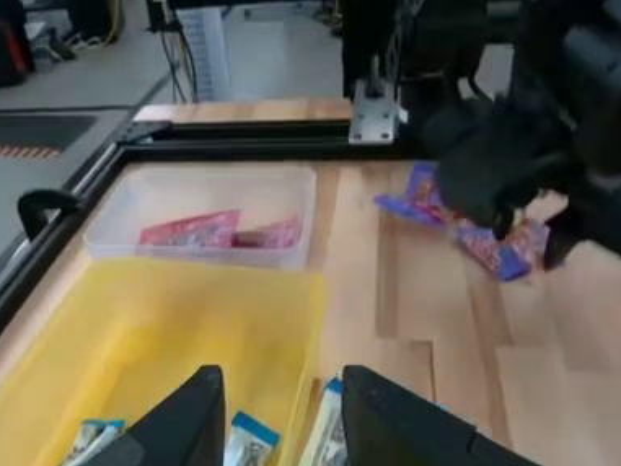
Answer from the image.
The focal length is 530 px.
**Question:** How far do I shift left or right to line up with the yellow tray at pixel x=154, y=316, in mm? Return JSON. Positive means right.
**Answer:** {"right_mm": -80}

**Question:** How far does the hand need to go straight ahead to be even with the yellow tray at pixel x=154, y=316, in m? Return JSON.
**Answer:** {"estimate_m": 0.311}

